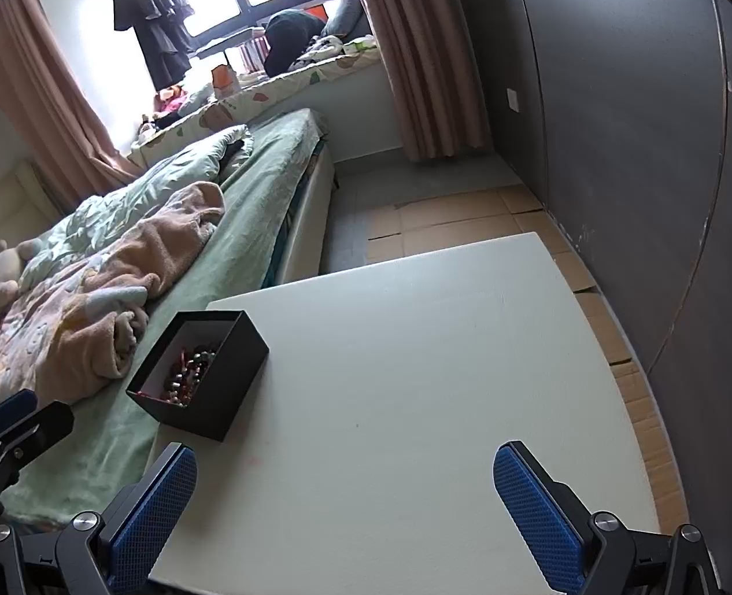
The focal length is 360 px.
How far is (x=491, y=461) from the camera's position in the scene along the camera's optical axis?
0.703 feet

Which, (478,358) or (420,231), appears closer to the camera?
(478,358)

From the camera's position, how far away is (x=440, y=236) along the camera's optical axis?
1201mm

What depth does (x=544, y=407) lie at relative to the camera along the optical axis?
0.23 meters

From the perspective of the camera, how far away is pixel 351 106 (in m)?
1.57

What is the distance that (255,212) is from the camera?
71.3 centimetres

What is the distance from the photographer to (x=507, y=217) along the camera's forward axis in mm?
1180

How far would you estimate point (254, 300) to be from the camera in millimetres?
434

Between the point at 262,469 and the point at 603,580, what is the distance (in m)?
0.27

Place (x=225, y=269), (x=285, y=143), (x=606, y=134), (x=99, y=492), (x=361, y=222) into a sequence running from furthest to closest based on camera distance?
(x=361, y=222) > (x=285, y=143) > (x=606, y=134) > (x=225, y=269) > (x=99, y=492)

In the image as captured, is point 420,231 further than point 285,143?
Yes

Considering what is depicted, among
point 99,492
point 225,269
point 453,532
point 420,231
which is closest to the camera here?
point 453,532

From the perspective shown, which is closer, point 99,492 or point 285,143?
point 99,492

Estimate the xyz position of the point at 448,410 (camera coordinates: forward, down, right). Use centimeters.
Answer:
(25.4, 8.3, 6.4)

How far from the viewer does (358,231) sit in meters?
1.36

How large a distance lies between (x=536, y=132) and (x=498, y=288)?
1.00 m

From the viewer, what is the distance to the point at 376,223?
4.533ft

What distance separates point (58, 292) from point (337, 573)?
751 mm

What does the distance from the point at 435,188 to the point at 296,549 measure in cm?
146.7

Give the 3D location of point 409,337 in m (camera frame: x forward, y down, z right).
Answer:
(0.320, 0.036, 0.040)

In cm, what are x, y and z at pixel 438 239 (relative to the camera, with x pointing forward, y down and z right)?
(118.8, -19.9, 24.6)

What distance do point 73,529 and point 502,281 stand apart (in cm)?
36.0

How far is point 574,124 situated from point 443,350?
83.7cm
